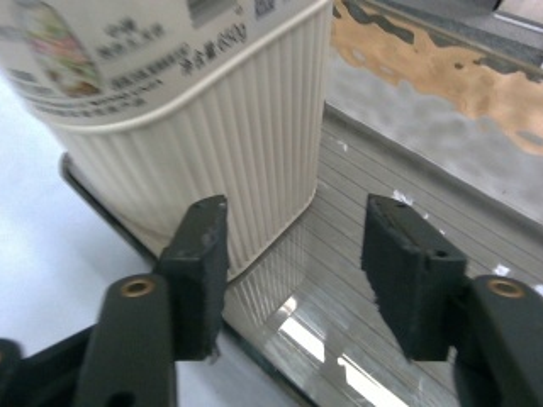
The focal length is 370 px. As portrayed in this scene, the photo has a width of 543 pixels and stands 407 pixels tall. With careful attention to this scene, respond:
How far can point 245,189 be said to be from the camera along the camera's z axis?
13.1cm

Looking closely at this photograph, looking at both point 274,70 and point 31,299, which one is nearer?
point 274,70

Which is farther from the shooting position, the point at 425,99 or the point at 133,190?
the point at 425,99

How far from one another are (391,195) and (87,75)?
0.17m

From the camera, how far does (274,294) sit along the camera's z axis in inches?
7.07

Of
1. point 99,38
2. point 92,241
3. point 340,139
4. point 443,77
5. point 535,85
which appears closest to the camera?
point 99,38

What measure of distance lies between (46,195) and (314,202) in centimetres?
16.0

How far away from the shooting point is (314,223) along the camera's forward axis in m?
0.20

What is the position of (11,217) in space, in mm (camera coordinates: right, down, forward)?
(-153, 8, 211)

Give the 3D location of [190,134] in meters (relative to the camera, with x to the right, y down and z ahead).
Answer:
(-0.021, -0.018, 0.096)

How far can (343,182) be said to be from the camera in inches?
8.33

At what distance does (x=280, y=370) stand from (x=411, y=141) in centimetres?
14.5

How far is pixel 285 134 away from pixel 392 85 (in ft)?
0.32

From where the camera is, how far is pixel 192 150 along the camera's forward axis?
0.10 m

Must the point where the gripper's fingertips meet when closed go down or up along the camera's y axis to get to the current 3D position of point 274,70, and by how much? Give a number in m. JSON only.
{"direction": "up", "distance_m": 0.045}

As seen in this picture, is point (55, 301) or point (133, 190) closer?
point (133, 190)

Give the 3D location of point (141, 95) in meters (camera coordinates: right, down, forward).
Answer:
(-0.028, -0.023, 0.079)

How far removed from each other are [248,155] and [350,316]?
97mm

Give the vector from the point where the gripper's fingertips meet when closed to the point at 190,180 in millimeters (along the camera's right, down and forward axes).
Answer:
(-29, -13, -9)

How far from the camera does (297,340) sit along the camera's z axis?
168 millimetres

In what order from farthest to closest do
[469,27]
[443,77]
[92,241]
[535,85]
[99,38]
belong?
[469,27], [92,241], [443,77], [535,85], [99,38]

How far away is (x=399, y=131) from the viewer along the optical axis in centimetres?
21.7

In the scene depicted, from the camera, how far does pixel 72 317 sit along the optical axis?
0.589 feet

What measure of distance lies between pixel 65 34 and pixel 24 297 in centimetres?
17.1

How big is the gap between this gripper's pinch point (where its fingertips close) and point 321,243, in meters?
0.08

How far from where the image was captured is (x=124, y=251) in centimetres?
19.7

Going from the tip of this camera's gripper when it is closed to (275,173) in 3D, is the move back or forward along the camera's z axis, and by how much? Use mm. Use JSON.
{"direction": "forward", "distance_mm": 31}
